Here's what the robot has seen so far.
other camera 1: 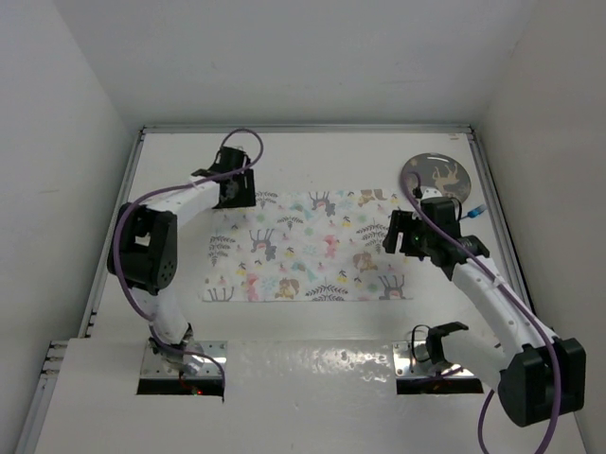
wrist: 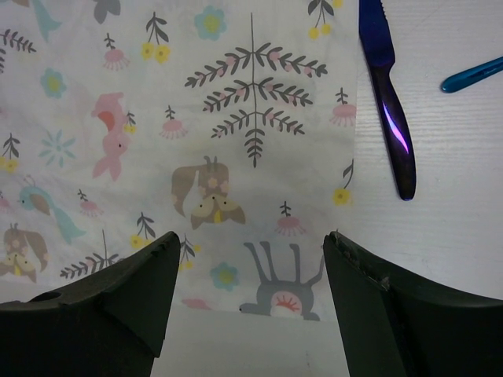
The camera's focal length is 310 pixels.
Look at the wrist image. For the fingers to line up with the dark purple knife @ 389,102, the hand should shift ten centimetres to the right.
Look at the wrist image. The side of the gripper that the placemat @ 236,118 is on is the left.
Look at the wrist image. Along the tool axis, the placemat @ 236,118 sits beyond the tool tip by thirteen centimetres.
